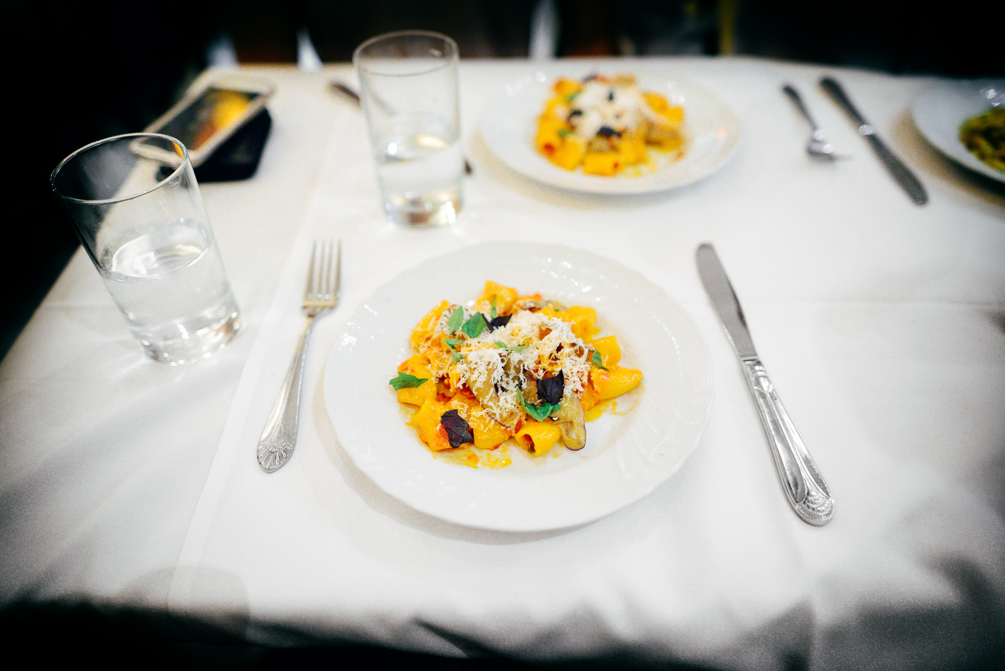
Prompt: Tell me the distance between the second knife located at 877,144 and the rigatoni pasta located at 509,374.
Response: 50.0 centimetres

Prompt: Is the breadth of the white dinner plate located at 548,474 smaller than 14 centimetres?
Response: no

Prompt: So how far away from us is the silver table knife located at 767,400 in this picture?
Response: 42.7 centimetres

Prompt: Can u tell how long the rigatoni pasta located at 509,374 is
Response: 15.8 centimetres

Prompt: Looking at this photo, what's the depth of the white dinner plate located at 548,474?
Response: 37.4 centimetres

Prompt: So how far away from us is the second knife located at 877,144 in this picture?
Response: 65.3 centimetres

